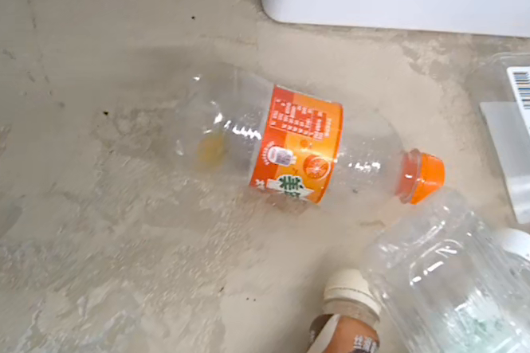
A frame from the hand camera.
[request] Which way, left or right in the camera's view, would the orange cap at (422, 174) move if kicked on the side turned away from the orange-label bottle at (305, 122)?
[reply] left
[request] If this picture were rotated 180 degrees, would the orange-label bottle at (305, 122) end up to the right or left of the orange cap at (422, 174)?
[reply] right
